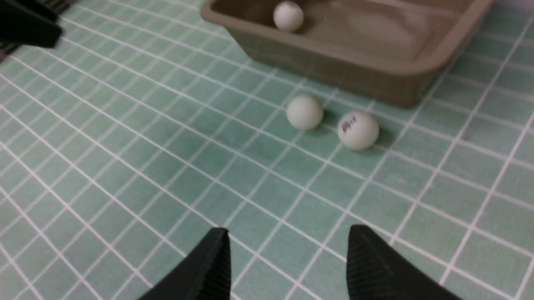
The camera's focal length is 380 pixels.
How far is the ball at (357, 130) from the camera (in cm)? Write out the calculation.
Real span ≈ 4.1 cm
Endpoints: (337, 130), (379, 130)
Apparent span = 379 - 337 = 42 px
Distance from the camera = focal length · real span / apparent span = 380 · 4.1 / 42 = 37.1 cm
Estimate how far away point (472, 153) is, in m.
0.37
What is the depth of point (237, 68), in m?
0.54
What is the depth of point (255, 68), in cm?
53.1
